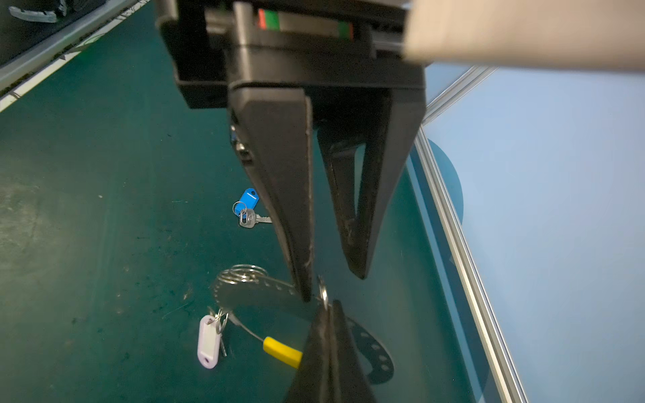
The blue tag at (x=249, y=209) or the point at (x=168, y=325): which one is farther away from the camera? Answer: The blue tag at (x=249, y=209) sits farther back.
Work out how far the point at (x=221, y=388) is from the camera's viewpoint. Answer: Roughly 21.4 cm.
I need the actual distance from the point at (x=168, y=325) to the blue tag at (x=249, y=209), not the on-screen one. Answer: About 14.9 cm.
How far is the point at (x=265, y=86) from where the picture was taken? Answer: The depth is 6.4 cm.
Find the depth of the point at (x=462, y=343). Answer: Roughly 46.4 cm from the viewpoint.
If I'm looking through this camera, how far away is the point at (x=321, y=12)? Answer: About 6.8 cm.
